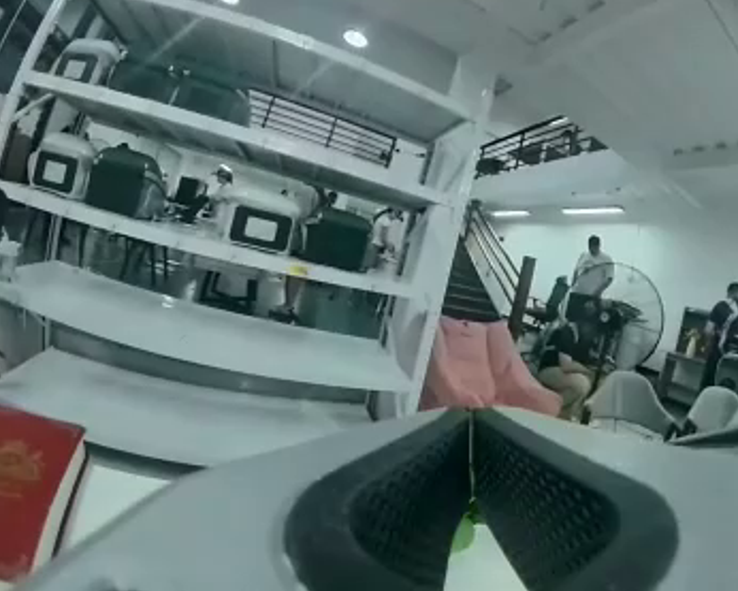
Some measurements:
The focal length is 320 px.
[request] From where this photo was taken, how far away is the spot at pixel [730, 225]?
[A] 2.31 m
[B] 0.49 m
[C] 5.00 m
[D] 1.07 m
[reply] A
[request] what is distance of the spot at pixel [564, 65] to the camera
[A] 3.85 m
[B] 1.81 m
[reply] B
[request] Quick one: depth of the spot at pixel [402, 105]?
[A] 1.41 m
[B] 3.05 m
[reply] A
[request] If I'm looking through this camera, how far away is the spot at pixel [389, 333]?
[A] 3.25 m
[B] 0.69 m
[C] 1.16 m
[D] 1.94 m
[reply] D
[request] Who is nearer to the camera, the spot at pixel [414, 141] or the spot at pixel [278, 254]?
[A] the spot at pixel [278, 254]
[B] the spot at pixel [414, 141]
[reply] A
[request] How far is the spot at pixel [566, 139] from me, looking through this camera?
[A] 2.37 m
[B] 4.43 m
[C] 8.27 m
[reply] B
